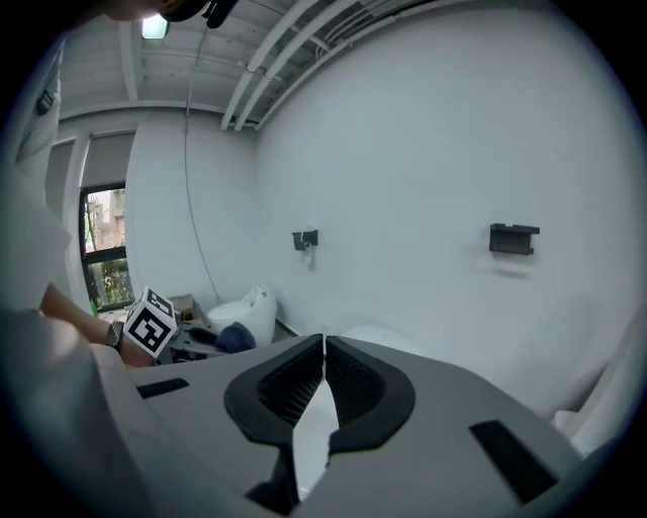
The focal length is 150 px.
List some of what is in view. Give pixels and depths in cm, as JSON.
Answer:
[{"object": "toilet", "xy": [389, 337], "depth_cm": 57.4}]

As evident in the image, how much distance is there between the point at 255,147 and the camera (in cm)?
159.0

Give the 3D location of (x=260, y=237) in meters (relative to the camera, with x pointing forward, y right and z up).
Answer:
(1.730, -0.796, 0.293)

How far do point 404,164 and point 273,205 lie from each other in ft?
4.038

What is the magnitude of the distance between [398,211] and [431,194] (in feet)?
0.531

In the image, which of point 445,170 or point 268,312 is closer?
point 445,170

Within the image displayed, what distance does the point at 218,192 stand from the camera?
1415mm

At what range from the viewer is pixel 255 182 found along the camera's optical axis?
1.675 m

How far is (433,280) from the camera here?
1.906 feet

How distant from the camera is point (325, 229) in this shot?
99.4 cm

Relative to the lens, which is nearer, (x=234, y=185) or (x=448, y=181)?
(x=448, y=181)

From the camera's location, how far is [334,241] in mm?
955

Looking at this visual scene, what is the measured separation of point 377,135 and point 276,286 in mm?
1571

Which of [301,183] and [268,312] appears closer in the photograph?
[301,183]

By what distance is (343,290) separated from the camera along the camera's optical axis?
3.134 ft

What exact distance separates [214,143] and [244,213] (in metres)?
0.948

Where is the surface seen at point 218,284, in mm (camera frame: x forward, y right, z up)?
(1526, -1237, -266)

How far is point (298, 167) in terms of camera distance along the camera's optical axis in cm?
108.7
